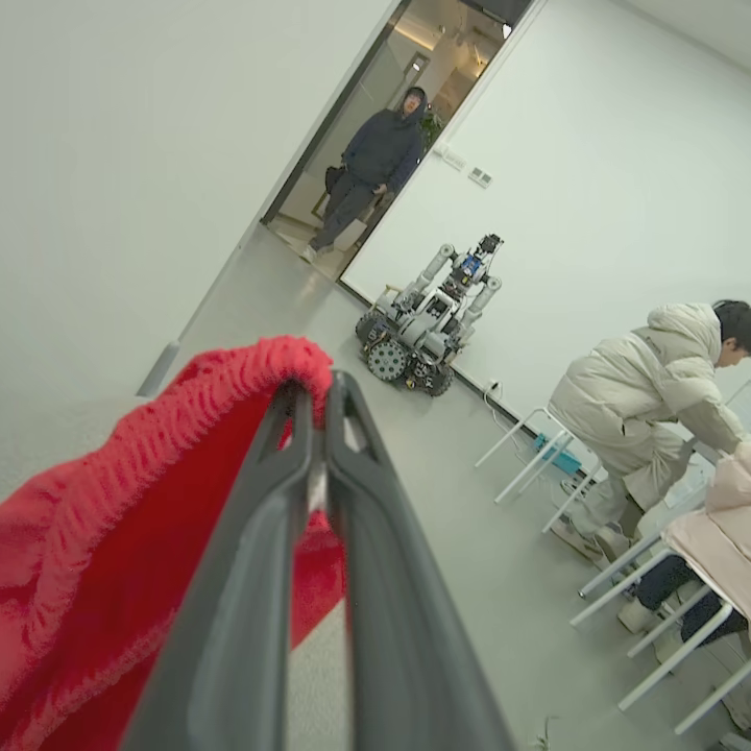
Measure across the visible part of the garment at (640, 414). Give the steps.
Physical size ≈ 55.1 cm
Edges: (591, 449), (717, 360)
Apparent size = √((717 - 591)² + (449 - 360)²) = 154 px
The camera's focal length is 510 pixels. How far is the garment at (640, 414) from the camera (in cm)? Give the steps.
Distance from the camera = focal length × physical size / apparent size = 510 × 55.1 / 154 = 182.5 cm
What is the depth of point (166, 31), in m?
0.635
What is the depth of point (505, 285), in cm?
336.3
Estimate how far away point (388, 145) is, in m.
3.498
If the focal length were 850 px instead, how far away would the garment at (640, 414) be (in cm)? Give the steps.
Distance from the camera = focal length × physical size / apparent size = 850 × 55.1 / 154 = 304.1 cm
